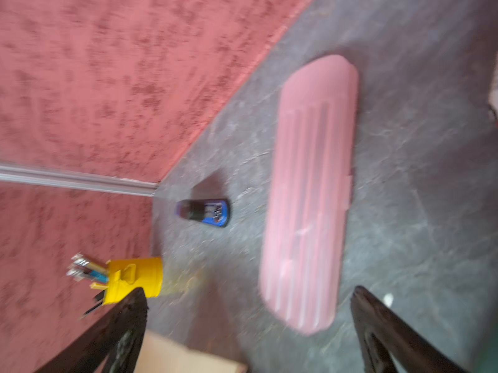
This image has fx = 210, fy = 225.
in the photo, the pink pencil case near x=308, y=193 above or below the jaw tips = above
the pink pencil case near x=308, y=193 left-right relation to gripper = right
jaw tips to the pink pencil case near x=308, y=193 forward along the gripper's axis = 10cm
